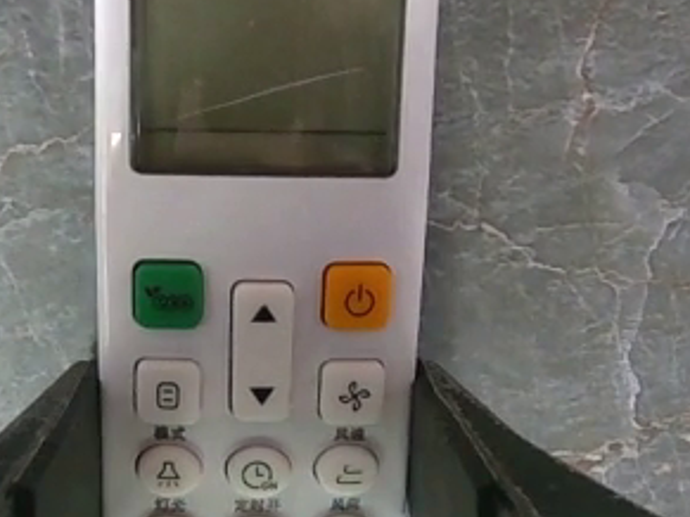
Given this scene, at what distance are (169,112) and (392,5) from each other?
1.29 inches

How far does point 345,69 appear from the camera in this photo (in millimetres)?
125

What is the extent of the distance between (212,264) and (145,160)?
17 millimetres

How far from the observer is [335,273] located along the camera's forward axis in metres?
0.129

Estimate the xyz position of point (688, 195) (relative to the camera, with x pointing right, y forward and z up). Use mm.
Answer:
(57, 159, 10)

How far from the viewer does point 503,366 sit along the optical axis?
16.1cm

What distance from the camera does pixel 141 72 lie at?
0.121 metres

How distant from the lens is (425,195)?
13.0 cm

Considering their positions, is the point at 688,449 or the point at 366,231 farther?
the point at 688,449

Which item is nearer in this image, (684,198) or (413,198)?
(413,198)

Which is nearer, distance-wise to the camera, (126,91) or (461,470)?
(461,470)

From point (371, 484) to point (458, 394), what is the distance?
0.86 inches

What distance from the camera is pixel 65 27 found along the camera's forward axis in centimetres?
13.7

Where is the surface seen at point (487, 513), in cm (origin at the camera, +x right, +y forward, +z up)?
(1.4, 9.0, -2.5)

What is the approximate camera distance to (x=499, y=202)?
0.505 feet

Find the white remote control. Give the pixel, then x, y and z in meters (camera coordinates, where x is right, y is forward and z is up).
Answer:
[262, 243], at (-0.012, 0.128, 0.002)

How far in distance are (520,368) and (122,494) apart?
0.073 m

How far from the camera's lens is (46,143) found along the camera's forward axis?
0.140m
